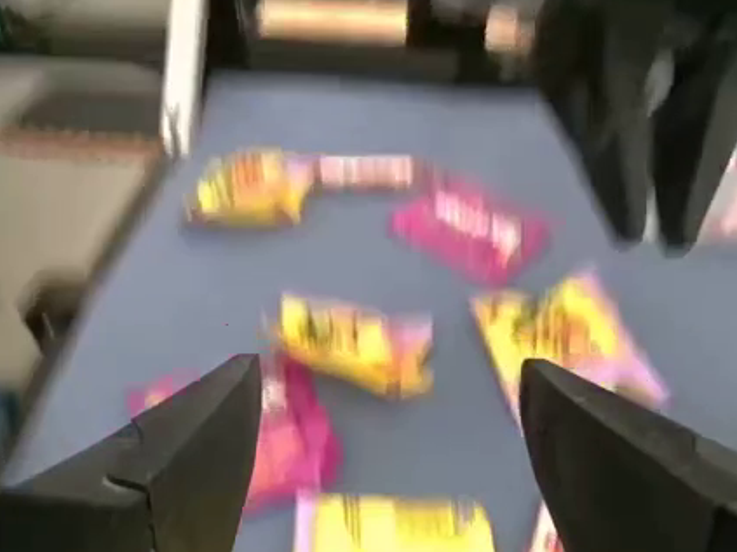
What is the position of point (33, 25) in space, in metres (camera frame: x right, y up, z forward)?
(-0.312, 0.234, 0.509)

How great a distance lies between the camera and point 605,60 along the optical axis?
0.187 m

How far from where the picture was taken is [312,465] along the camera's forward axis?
236 millimetres

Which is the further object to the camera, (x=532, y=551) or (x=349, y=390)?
(x=349, y=390)

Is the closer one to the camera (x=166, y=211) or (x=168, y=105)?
(x=166, y=211)

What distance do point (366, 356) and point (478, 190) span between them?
0.181 meters

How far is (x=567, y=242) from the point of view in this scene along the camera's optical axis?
0.352 meters

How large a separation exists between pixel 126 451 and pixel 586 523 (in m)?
0.066

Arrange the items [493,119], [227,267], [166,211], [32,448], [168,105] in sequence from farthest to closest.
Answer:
[493,119] > [168,105] > [166,211] > [227,267] > [32,448]

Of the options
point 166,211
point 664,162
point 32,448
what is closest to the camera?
point 664,162

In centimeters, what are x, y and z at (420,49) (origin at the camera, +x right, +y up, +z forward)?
(4.5, 20.0, 50.1)

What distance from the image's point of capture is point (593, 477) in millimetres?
82

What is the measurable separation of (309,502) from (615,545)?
0.166 meters

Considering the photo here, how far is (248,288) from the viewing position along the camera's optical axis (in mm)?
311

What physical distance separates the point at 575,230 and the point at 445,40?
204 millimetres

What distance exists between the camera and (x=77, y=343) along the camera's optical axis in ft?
0.908

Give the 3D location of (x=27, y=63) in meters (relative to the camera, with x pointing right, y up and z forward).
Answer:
(-0.301, 0.187, 0.482)

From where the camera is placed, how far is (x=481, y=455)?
0.817ft

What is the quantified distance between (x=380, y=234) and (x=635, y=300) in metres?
0.149

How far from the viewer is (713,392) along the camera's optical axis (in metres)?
0.280

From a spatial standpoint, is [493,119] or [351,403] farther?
[493,119]

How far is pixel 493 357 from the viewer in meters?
0.282

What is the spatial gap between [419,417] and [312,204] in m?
0.165
